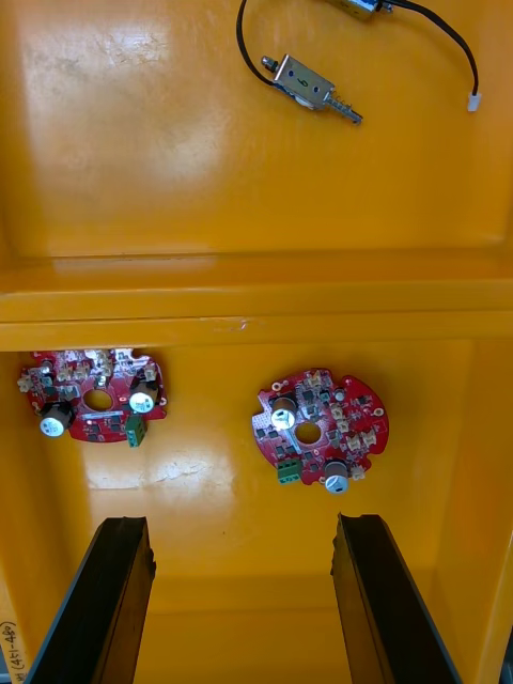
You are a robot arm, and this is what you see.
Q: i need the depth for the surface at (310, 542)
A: Depth: 33.2 centimeters.
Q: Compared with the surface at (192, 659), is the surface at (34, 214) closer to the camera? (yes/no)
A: Yes
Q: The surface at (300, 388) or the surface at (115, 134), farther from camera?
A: the surface at (300, 388)
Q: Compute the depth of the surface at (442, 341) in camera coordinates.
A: Depth: 27.5 centimeters.
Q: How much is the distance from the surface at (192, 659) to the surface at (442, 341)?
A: I'd say 31.0 centimeters.
